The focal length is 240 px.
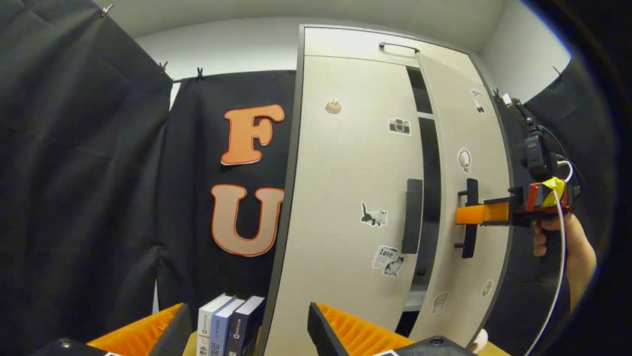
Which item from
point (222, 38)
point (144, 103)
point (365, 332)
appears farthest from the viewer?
point (222, 38)

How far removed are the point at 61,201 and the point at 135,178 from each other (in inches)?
18.63

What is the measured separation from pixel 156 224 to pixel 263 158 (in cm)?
68.7

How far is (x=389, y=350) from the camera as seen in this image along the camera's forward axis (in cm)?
8.0

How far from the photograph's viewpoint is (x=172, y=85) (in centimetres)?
126.2

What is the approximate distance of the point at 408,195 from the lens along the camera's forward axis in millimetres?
410

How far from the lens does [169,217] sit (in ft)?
3.397

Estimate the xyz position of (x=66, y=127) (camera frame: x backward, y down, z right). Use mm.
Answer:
(-442, -214, -786)

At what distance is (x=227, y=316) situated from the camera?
0.426 m

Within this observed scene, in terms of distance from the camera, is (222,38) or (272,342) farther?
(222,38)

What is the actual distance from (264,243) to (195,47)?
2000 mm

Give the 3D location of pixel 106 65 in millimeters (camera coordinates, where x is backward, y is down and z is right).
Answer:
(-576, -545, -775)

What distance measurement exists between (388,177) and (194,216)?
1.026 meters

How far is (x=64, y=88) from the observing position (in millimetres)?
388

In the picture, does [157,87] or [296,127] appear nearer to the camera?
[296,127]

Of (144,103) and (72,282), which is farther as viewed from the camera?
(144,103)

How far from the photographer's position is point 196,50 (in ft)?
5.460

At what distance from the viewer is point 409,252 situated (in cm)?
39.0

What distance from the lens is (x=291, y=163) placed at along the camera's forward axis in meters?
0.470

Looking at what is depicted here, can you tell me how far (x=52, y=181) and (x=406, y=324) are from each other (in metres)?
1.073

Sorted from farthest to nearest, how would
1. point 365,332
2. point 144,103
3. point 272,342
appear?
1. point 144,103
2. point 272,342
3. point 365,332

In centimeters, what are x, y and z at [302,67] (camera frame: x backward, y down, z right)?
(-53.3, -30.5, -1.6)

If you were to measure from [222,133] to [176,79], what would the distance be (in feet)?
2.577
